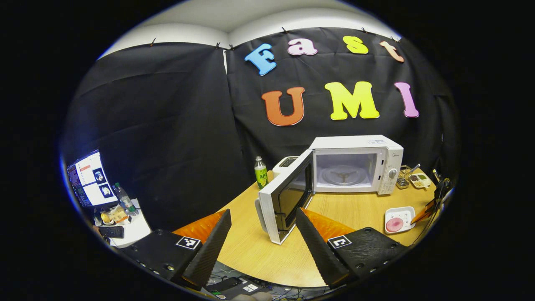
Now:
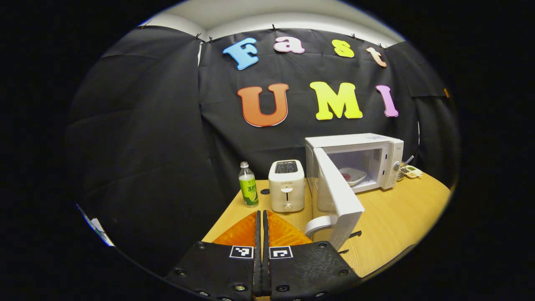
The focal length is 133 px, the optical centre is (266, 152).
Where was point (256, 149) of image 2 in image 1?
[277, 145]
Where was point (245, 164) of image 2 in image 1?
[259, 158]
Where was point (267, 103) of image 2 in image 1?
[286, 105]
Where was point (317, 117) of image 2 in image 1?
[332, 117]
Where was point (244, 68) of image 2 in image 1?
[265, 73]
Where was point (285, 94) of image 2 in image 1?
[301, 97]
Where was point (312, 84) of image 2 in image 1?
[326, 85]
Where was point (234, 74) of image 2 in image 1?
[257, 79]
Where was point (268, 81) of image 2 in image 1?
[286, 84]
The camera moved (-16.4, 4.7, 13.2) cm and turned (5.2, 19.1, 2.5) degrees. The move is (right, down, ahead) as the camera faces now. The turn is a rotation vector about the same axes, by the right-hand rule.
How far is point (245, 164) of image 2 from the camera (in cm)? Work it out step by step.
Same point in image 1: (259, 158)
Lens distortion: small
Corrected for the turn = (259, 158) rotated by (-5.2, -19.1, -2.5) degrees = (212, 173)
Shift in x = 212 - 245 = -33 px
Pixels from centre = 212 - 266 = -54 px
Depth = (focal length * move right - pixels from centre * move ahead) / shift = (133 * (-16.4) - (-54) * 13.2) / (-33) = (-2181.2 - (-712.8)) / (-33) = -1468.4 / (-33) = 44.5 cm
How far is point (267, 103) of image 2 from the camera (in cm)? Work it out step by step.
Same point in image 1: (286, 105)
Lens distortion: too large to triangulate
Depth: about 71.5 cm
